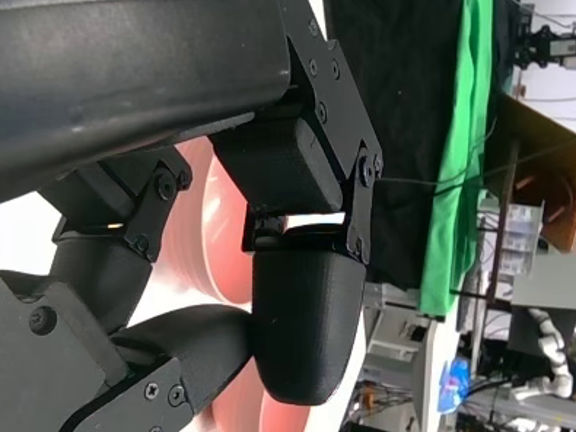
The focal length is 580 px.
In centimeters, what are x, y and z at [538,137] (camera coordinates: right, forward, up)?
(51.6, 118.2, 16.0)

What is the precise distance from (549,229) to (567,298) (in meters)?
0.350

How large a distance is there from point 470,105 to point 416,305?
0.425 meters

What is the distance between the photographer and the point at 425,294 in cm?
117.5

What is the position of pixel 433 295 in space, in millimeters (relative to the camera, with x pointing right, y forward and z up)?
(298, 1170, -163)

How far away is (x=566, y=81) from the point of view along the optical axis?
1.759 m

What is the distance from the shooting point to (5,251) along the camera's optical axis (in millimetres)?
259

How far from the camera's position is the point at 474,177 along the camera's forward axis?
3.904 feet

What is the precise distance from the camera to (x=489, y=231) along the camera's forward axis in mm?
1294

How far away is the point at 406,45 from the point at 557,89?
1052 mm

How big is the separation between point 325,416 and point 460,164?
550 millimetres

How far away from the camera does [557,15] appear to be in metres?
1.580

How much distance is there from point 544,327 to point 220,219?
262.1 cm

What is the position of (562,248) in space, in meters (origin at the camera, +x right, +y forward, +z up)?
(0.564, 1.170, -0.068)

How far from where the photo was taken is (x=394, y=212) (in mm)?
1132

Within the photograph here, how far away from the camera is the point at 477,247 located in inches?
51.29

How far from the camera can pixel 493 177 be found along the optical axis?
1.235 meters
